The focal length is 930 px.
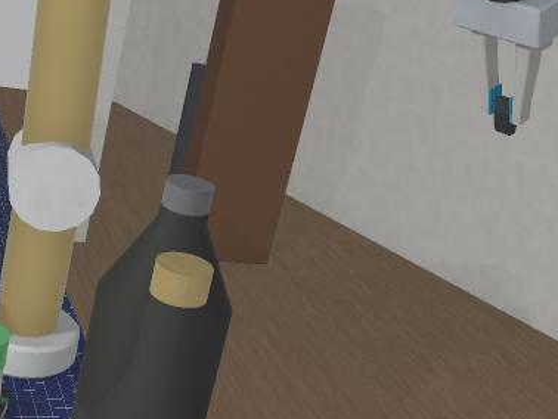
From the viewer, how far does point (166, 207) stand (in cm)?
56.2

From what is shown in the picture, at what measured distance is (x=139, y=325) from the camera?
1.808ft

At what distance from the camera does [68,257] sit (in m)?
0.895

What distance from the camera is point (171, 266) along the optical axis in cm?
46.6

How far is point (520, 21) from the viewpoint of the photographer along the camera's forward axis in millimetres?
885

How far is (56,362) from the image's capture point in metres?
0.900
